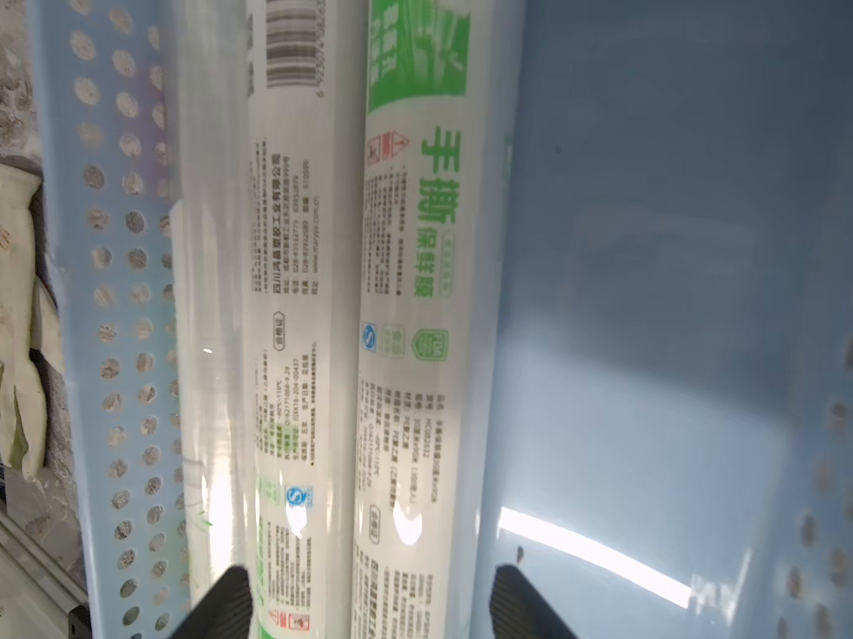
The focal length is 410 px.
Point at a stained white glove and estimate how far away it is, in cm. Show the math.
Location: (12, 300)
Endpoints: (6, 166), (21, 469)
Span in pixels = √((21 - 6)² + (469 - 166)²) = 303 px
Physical span ≈ 24.4 cm
Depth = focal length · physical span / span in pixels = 410 · 24.4 / 303 = 33.0 cm
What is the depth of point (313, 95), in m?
0.125
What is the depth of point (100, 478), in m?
0.178
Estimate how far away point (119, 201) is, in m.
0.172
